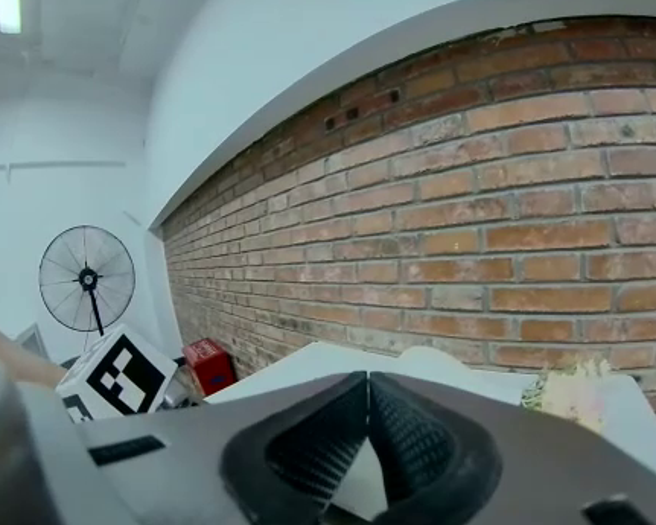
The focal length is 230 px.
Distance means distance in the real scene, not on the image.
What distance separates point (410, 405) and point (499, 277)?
39.3 cm

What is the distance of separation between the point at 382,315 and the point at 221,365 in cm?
106.2

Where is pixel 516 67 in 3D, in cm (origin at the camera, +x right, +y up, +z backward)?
(33.0, 36.6, -25.1)

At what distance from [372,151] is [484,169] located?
256mm

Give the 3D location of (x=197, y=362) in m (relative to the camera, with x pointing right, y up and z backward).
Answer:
(-0.698, -0.519, -1.119)

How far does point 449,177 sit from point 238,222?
832 mm

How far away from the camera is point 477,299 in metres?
0.379

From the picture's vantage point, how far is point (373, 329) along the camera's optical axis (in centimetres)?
55.7

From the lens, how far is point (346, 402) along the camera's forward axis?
0.092 m

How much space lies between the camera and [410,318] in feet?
1.588

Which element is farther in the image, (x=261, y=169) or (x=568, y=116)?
(x=261, y=169)

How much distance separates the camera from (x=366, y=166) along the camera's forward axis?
0.509m

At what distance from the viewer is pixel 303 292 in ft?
2.350

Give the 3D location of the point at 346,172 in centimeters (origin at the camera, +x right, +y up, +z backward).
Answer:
(4.1, 22.5, -55.0)

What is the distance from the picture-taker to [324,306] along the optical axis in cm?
66.1

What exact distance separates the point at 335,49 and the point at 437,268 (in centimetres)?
49.2

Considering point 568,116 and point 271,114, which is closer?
point 568,116

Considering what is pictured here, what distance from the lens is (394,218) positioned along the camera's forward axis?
478 mm

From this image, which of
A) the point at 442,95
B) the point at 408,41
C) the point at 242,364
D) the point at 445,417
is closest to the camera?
the point at 445,417

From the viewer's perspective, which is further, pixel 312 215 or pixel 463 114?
pixel 312 215

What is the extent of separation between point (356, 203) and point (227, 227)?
71.4 centimetres

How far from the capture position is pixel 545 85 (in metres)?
0.226

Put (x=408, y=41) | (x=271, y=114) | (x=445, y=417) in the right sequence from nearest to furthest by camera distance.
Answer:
(x=445, y=417), (x=408, y=41), (x=271, y=114)
